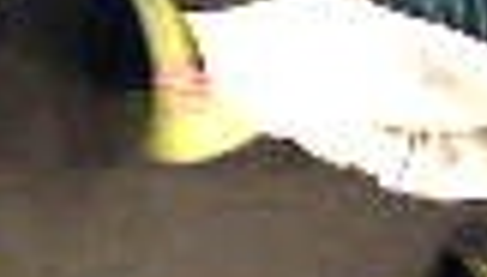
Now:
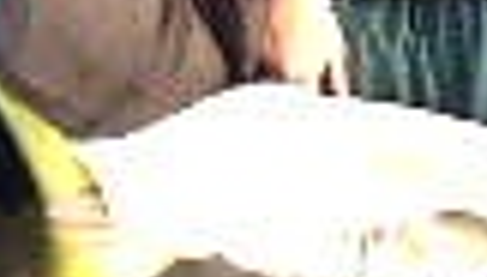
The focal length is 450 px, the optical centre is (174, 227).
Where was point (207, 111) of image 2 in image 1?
[289, 2]
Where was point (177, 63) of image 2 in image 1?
out of view
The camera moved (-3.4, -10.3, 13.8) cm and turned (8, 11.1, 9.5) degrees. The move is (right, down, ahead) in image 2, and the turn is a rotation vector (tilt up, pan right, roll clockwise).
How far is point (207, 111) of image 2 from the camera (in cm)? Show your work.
Same point in image 1: (289, 2)
Lens distortion: too large to triangulate
Estimated depth ≈ 45.3 cm
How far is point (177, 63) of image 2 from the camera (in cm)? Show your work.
Same point in image 1: out of view, so can't triangulate
Estimated depth ≈ 40.8 cm
